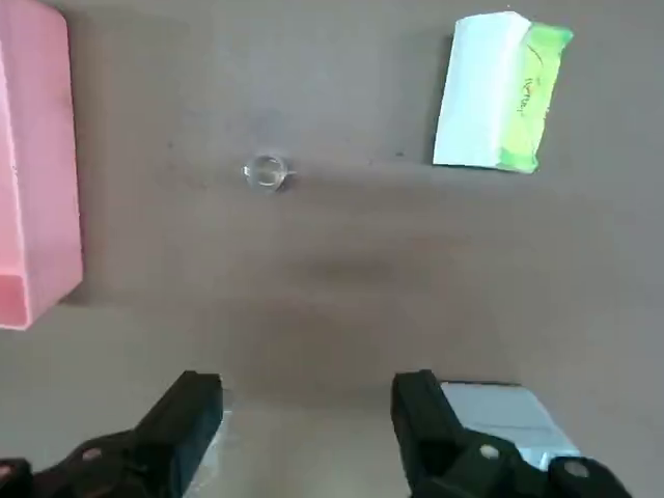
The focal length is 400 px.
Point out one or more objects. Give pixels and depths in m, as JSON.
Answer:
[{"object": "pink waste liquid container", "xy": [36, 156], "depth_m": 0.382}]

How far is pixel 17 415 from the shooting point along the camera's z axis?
0.561 m

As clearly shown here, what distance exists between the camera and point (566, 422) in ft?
1.778

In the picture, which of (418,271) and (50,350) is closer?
(418,271)

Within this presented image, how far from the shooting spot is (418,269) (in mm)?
482

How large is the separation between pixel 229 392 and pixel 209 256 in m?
0.193

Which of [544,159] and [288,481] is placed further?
[288,481]

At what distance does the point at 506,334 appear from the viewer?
1.656 feet

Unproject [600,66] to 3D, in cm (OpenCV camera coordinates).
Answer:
(27.4, -19.3, 41.1)

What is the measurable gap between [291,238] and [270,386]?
0.208m

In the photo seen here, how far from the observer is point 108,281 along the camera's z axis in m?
0.497

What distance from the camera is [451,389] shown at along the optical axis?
1.690ft

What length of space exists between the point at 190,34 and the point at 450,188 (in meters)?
0.322

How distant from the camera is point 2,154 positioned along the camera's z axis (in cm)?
45.0

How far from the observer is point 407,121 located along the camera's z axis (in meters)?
0.432

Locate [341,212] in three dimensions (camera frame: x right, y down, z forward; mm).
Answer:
(8, -47, 464)

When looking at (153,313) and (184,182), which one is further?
(153,313)

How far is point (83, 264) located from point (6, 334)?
6.19 inches
